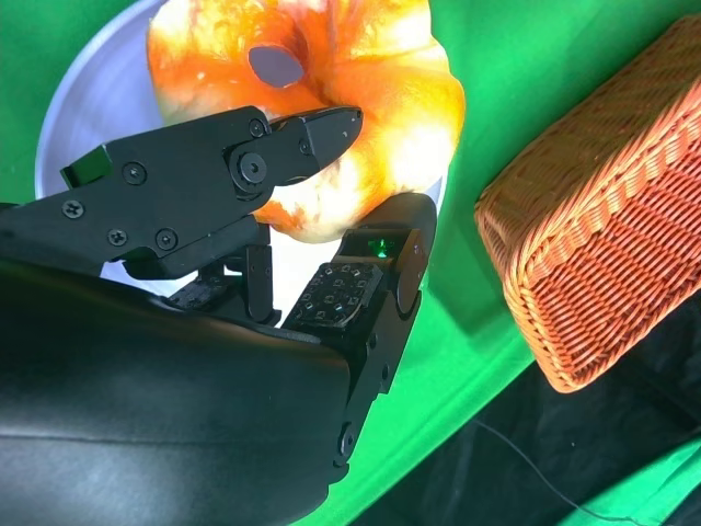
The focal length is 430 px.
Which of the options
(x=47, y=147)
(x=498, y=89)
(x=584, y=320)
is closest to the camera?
(x=47, y=147)

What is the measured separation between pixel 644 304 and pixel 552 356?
0.358 ft

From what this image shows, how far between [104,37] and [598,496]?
0.787m

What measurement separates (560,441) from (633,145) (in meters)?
0.619

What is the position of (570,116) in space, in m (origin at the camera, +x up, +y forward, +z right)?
(0.100, 0.291, 0.148)

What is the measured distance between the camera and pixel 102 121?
16.6cm

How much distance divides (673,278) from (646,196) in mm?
76

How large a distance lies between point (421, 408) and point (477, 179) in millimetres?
215

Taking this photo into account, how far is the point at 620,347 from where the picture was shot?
33.2cm

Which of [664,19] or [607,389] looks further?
[607,389]

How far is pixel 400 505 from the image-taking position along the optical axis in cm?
72.4

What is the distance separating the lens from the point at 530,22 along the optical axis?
247 mm

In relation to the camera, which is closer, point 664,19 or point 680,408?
point 664,19

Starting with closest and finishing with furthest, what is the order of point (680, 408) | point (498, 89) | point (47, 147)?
point (47, 147)
point (498, 89)
point (680, 408)

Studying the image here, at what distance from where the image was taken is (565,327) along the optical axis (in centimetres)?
34.5

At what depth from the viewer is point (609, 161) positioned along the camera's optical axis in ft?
0.728

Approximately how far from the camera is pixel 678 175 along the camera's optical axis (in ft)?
1.188

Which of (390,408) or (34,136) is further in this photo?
(390,408)

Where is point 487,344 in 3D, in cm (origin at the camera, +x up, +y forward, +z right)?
(-7.6, 38.9, 12.1)

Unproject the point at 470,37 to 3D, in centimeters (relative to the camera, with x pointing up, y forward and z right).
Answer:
(12.4, 23.4, 6.4)

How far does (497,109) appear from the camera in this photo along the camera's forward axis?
0.267 meters

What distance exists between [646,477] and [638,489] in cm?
2.3

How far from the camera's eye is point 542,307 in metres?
0.356
